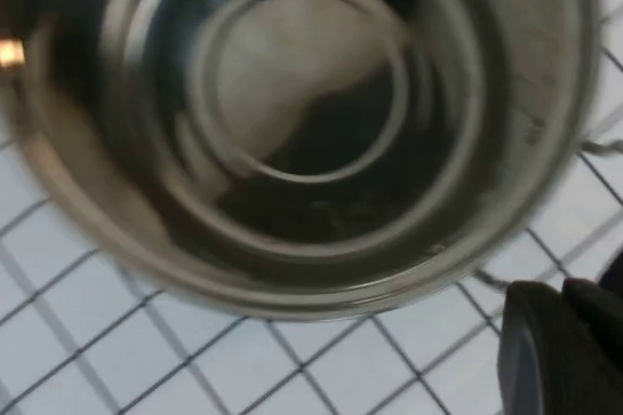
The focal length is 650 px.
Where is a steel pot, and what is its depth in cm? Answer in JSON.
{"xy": [300, 104], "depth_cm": 36.9}
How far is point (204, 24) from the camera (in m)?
0.372
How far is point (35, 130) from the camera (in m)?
0.263
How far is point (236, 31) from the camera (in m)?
0.375
